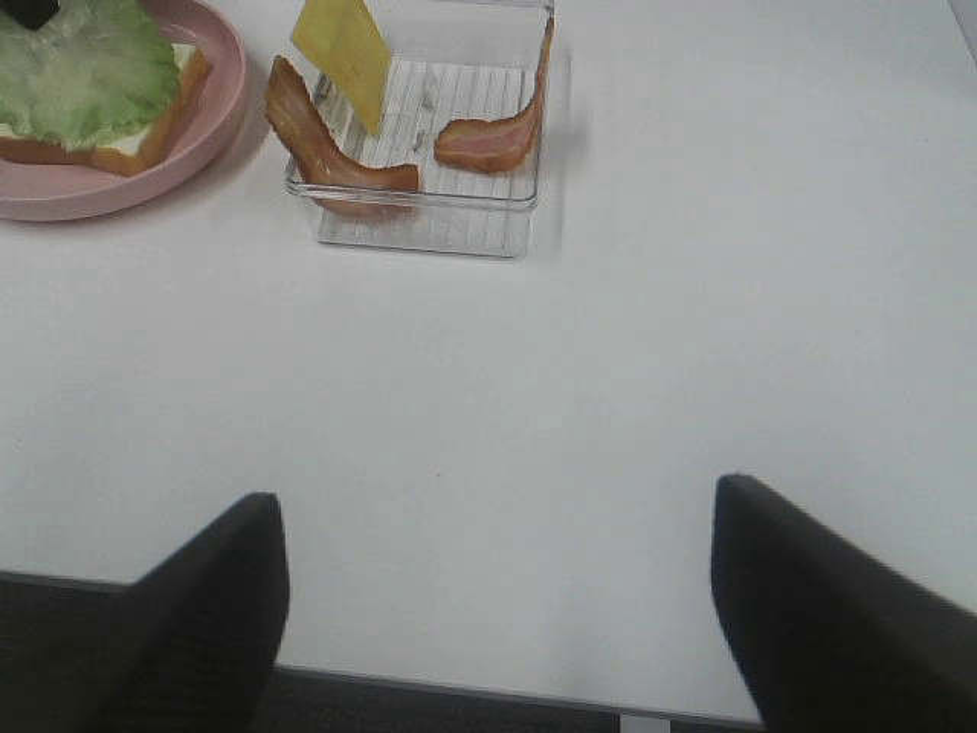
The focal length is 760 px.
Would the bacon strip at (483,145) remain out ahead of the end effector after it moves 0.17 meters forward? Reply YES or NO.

YES

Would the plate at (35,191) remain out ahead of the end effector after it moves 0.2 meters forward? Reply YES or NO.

YES

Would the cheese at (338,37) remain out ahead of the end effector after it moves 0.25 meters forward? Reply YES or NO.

YES

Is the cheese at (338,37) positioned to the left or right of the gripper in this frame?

Left

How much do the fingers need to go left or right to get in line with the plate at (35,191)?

Left 25.4 centimeters

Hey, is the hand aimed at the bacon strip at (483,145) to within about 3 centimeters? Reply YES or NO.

YES

